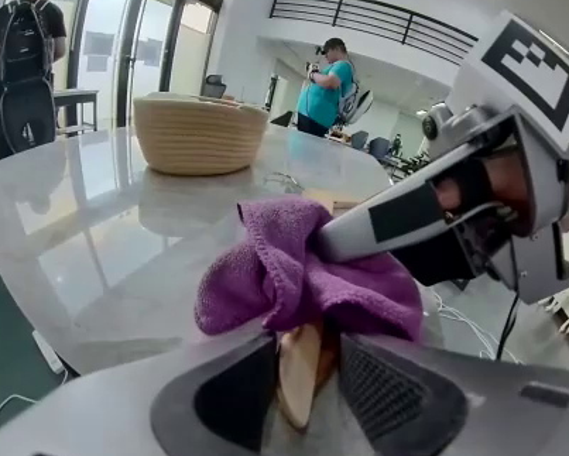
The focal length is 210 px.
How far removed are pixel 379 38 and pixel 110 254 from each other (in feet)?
17.816

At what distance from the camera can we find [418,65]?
3.230 m

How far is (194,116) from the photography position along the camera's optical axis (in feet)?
0.752

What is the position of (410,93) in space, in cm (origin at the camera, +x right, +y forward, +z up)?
(318.1, 441.8, 350.3)

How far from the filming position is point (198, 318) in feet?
0.355

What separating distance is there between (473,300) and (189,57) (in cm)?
539.5

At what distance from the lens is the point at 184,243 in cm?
16.6

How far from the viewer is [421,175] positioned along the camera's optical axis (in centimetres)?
9.6

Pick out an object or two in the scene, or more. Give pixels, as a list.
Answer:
- wooden hanger [295,373]

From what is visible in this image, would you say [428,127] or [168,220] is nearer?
[428,127]

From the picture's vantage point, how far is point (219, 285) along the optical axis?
10.9cm

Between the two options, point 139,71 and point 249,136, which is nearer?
point 249,136

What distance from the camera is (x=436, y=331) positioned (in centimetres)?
13.9

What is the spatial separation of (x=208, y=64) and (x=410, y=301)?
5.061 m

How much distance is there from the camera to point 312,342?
113mm

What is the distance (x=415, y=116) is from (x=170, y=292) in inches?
278.27

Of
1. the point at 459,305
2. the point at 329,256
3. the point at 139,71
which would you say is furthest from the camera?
the point at 139,71

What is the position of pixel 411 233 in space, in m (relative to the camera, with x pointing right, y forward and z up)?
(0.066, 0.100, -0.003)
